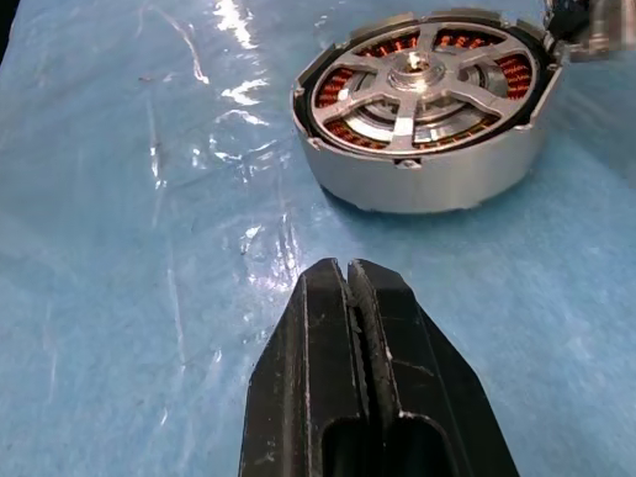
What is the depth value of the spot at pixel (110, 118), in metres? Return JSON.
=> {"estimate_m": 0.271}
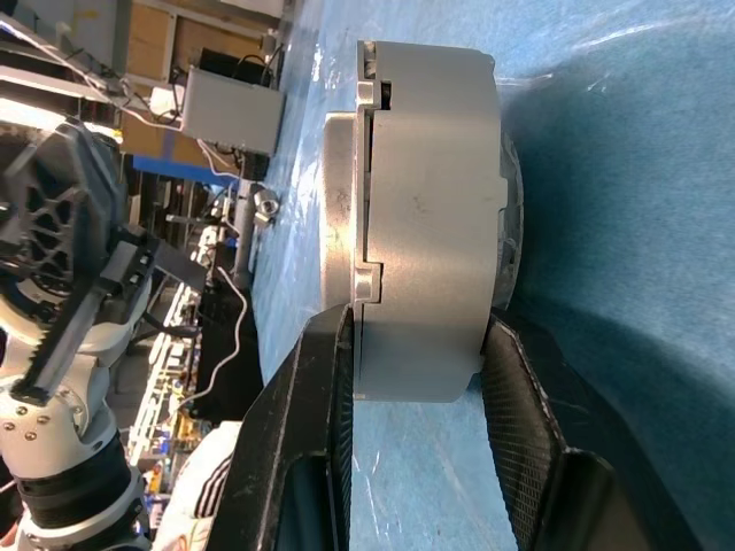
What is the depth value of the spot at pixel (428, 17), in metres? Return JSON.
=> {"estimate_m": 0.201}
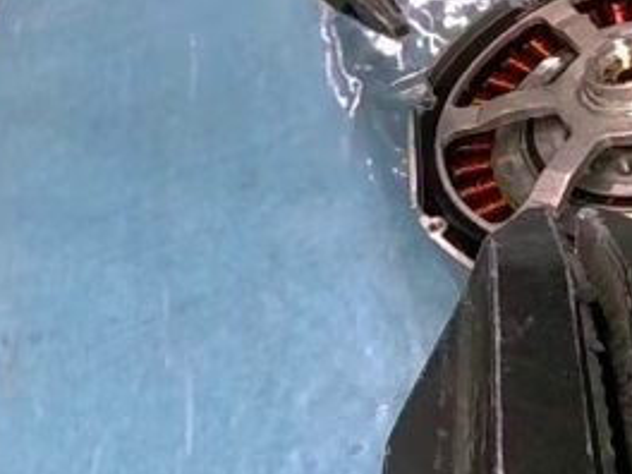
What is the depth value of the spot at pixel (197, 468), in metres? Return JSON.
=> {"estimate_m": 0.197}
